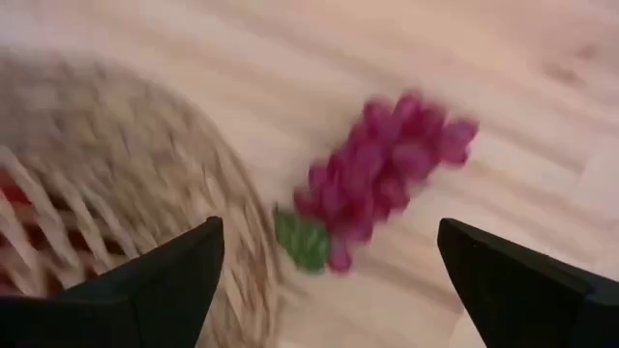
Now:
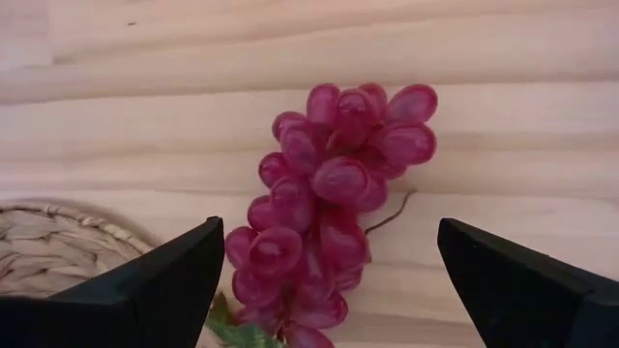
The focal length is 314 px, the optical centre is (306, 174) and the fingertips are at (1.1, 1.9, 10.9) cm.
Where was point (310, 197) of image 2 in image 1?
[382, 161]
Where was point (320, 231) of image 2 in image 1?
[381, 184]
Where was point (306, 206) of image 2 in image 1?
[378, 167]
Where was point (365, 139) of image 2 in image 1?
[430, 138]
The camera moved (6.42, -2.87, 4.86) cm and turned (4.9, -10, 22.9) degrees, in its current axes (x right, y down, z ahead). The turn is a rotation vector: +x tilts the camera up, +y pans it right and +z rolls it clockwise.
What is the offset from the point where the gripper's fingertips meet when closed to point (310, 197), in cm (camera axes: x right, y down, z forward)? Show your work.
Same point in image 1: (382, 161)
Lens distortion: small
With the camera's turn undone = (382, 161) rotated by (-4.9, 10, -22.9) degrees = (435, 146)
Parallax in x = 435 - 310 = 125 px
Pixels from centre = 435 - 306 = 129 px
Depth = (focal length * move right - pixels from centre * move ahead) / parallax = (314 * 6.42 - 129 * 4.86) / 125 = (2015.88 - 626.94) / 125 = 1388.94 / 125 = 11.1 cm
Right of the camera = (x - centre x) * depth / focal length = (310 - 306) * 11.1 / 314 = 0.1 cm
Down from the camera = (y - centre y) * depth / focal length = (197 - 174) * 11.1 / 314 = 0.8 cm
Offset = (right, down, depth) - fingertips = (0.1, 0.8, 11.1) - (1.1, 1.9, 10.9) = (-1.0, -1.1, 0.2) cm
Between the fingers? maybe
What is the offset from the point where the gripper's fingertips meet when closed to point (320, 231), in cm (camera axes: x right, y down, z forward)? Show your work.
Same point in image 1: (381, 184)
Lens distortion: small
With the camera's turn undone = (381, 184) rotated by (-4.9, 10, -22.9) degrees = (444, 169)
Parallax in x = 444 - 320 = 124 px
Pixels from centre = 444 - 306 = 138 px
Depth = (focal length * move right - pixels from centre * move ahead) / parallax = (314 * 6.42 - 138 * 4.86) / 124 = (2015.88 - 670.68) / 124 = 1345.2 / 124 = 10.8 cm
Right of the camera = (x - centre x) * depth / focal length = (320 - 306) * 10.8 / 314 = 0.5 cm
Down from the camera = (y - centre y) * depth / focal length = (231 - 174) * 10.8 / 314 = 2.0 cm
Offset = (right, down, depth) - fingertips = (0.5, 2.0, 10.8) - (1.1, 1.9, 10.9) = (-0.6, 0.1, -0.1) cm
Between the fingers? yes
